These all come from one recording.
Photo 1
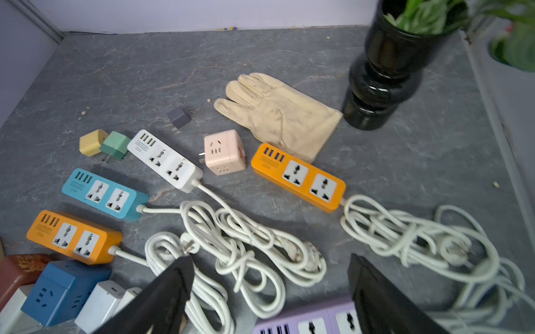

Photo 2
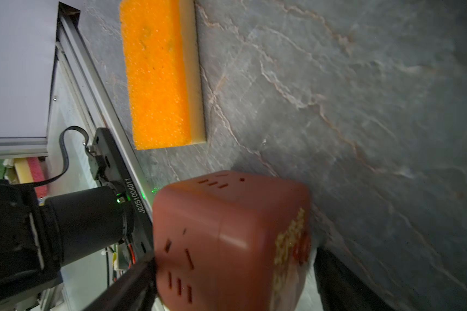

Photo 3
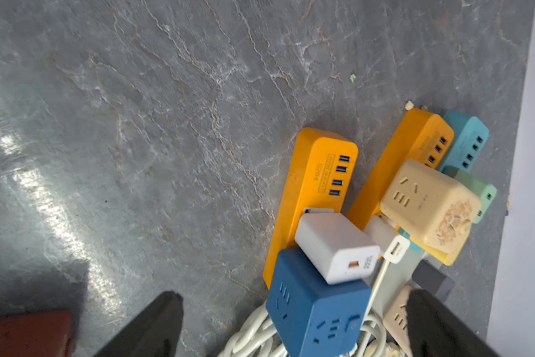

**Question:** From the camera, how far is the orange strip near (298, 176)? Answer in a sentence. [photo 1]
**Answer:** Measured from the camera, the orange strip near (298, 176) is 31.1cm away.

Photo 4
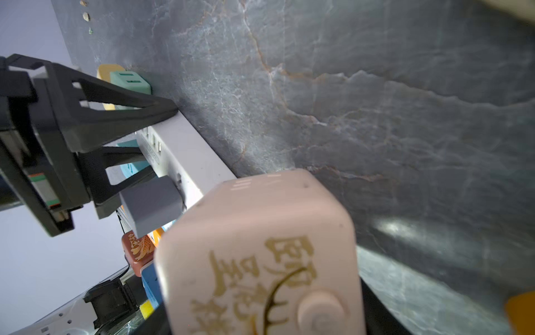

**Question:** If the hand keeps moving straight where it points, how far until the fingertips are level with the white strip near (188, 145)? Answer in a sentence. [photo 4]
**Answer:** The white strip near (188, 145) lies ahead of the gripper tips, along the gripper axis, by 7.6cm.

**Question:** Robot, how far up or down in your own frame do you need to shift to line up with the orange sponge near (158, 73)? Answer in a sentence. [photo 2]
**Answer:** In the gripper frame, the vertical correction needed to align with the orange sponge near (158, 73) is 8.2cm up.

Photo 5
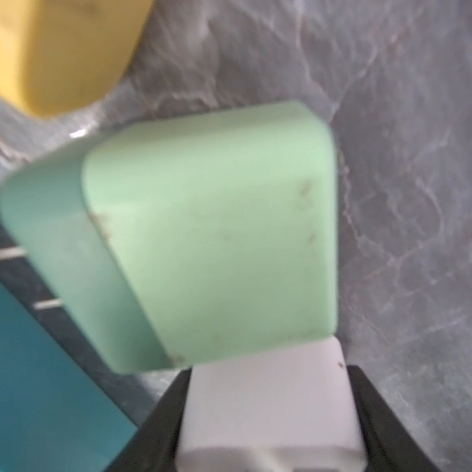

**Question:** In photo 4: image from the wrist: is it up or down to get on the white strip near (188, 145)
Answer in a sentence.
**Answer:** Seen from the hand camera, aiming at the white strip near (188, 145) calls for a shift up.

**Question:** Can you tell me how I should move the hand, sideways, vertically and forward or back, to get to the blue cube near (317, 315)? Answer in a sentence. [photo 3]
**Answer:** The hand-frame displacement from the fingertips to the blue cube near (317, 315) is 2.1cm right, 9.4cm down and 5.9cm forward.

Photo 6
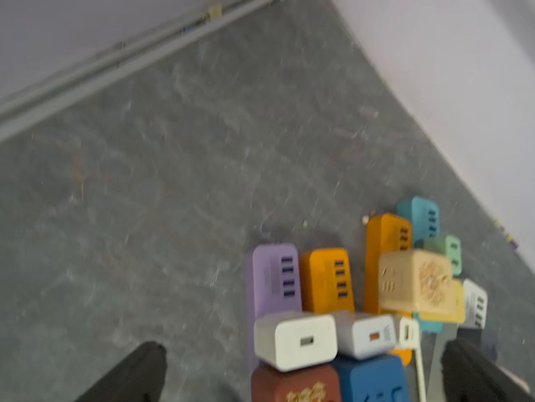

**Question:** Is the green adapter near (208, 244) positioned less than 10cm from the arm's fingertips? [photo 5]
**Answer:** Yep.

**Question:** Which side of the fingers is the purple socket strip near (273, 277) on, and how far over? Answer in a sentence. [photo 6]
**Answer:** Laterally, the purple socket strip near (273, 277) lies away from the gripper tips by 2.3cm left.

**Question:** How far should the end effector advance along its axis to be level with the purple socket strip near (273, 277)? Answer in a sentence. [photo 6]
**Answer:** The axial distance from the jaws to the purple socket strip near (273, 277) is 16.5cm.

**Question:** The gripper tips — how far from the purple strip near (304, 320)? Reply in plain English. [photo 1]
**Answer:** Straight-line range from the fingertips to the purple strip near (304, 320): 21.7cm.

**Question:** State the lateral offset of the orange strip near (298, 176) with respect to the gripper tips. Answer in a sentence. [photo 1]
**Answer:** The side offset from the fingertips to the orange strip near (298, 176) works out to 5.0cm right.

